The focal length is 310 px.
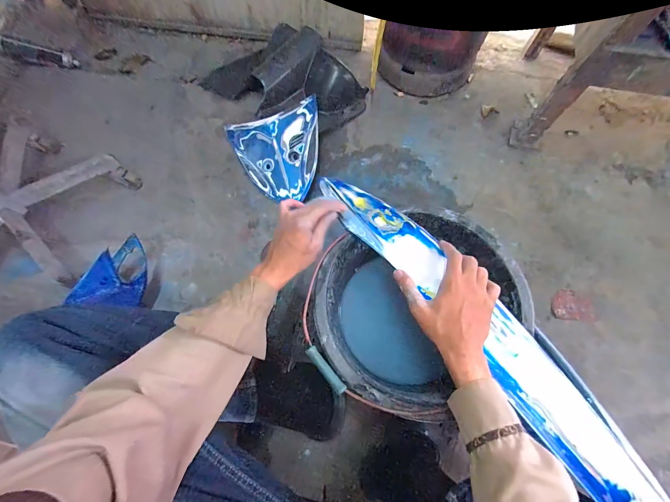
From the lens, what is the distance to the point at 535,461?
0.307 meters

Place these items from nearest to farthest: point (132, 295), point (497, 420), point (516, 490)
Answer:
point (516, 490) → point (497, 420) → point (132, 295)

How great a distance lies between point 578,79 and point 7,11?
2.012m

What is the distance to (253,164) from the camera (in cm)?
83.9

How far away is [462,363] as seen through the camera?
1.216 feet

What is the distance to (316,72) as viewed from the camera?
90.2cm

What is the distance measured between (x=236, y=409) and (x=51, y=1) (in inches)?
69.01

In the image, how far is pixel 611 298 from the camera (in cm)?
72.9

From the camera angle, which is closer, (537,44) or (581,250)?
(581,250)

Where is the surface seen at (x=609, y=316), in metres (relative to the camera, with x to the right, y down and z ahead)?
(0.634, 0.152, 0.709)

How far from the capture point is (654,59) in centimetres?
61.8

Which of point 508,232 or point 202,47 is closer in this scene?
point 508,232

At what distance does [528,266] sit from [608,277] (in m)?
0.189

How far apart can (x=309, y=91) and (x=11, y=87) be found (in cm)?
98.0

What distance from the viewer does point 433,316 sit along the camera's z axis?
1.322 feet

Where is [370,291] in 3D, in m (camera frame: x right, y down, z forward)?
(0.090, 0.104, 0.780)

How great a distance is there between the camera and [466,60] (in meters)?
0.875

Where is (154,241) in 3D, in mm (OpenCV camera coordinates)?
(-455, -23, 775)

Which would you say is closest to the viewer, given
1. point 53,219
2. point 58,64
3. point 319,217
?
point 319,217

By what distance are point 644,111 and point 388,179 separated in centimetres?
79.4

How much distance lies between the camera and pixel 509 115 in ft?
2.966

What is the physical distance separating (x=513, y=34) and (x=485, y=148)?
538 mm

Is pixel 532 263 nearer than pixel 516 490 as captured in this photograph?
No
